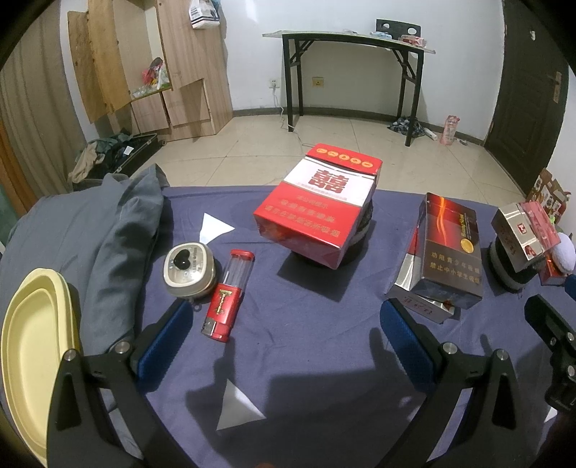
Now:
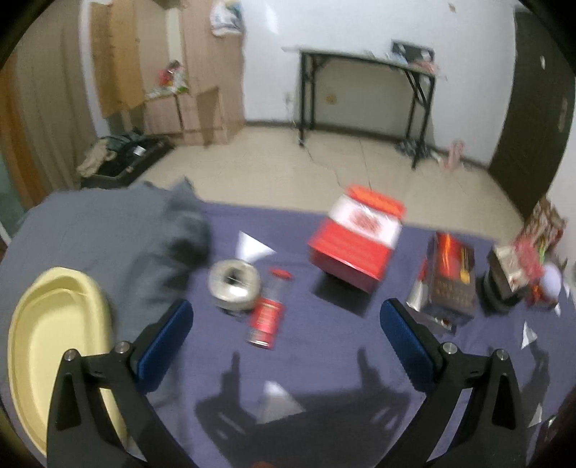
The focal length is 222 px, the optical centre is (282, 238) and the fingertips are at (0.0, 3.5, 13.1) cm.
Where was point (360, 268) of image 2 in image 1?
[319, 236]
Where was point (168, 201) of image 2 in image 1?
[127, 188]
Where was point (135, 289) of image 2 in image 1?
[93, 281]
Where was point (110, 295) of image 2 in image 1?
[78, 291]
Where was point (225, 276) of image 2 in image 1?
[177, 261]
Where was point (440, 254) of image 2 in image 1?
[433, 219]
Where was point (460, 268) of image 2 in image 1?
[461, 235]
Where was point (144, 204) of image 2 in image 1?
[107, 195]
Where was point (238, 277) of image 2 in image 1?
[190, 260]
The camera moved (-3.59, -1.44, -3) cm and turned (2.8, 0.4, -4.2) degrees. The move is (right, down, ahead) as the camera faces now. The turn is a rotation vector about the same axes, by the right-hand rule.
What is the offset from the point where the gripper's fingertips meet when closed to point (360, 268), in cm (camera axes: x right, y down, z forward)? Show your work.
In image 1: (319, 236)
Lens distortion: too large to triangulate
Depth ≈ 14.3 cm
Right of the camera ≈ 5.3 cm
Down from the camera ≈ 2.0 cm
Offset = (right, down, depth) - fingertips = (5.3, 2.0, 14.3) - (0.0, 3.5, 13.1) = (5.3, -1.5, 1.2) cm
Would the fingertips close on that exact spot? no
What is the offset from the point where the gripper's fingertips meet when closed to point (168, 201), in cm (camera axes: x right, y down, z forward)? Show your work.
In image 1: (127, 188)
Lens distortion: too large to triangulate
Depth ≈ 21.4 cm
Right of the camera ≈ -12.3 cm
Down from the camera ≈ -4.0 cm
Offset = (right, down, depth) - fingertips = (-12.3, -4.0, 21.4) - (0.0, 3.5, 13.1) = (-12.3, -7.5, 8.3) cm
Would the fingertips close on that exact spot? no
